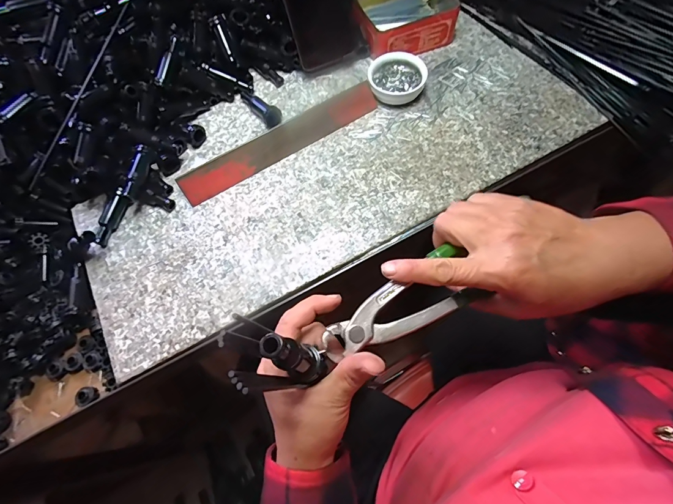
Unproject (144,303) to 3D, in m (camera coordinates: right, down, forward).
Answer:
(-0.200, 0.054, 0.365)

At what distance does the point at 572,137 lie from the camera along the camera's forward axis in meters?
0.42

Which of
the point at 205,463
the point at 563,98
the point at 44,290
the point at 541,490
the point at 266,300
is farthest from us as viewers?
the point at 205,463

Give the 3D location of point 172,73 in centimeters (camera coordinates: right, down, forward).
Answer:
(-20.0, -21.9, 43.0)

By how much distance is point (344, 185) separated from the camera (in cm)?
41.0

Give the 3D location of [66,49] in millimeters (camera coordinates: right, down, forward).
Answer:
(-312, -233, 406)

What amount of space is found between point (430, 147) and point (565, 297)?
25.0 centimetres

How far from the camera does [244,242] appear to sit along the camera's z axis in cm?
38.7

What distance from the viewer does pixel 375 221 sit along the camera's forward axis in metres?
0.39

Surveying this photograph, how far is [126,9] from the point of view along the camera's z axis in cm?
41.1

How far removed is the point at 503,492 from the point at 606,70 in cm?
48.0

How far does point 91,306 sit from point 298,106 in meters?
0.34

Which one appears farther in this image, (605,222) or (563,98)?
(563,98)

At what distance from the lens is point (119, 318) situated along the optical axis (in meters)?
0.36

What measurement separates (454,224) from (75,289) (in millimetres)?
387

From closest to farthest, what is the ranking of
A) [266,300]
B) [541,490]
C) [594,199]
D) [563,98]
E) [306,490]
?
[541,490] < [306,490] < [266,300] < [563,98] < [594,199]

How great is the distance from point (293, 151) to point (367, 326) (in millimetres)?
266

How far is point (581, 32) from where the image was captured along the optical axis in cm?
44.2

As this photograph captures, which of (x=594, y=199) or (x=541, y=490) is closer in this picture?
(x=541, y=490)

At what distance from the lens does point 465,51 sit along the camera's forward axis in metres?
0.49

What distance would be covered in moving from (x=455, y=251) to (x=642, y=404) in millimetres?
142

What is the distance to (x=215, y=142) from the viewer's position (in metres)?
0.45
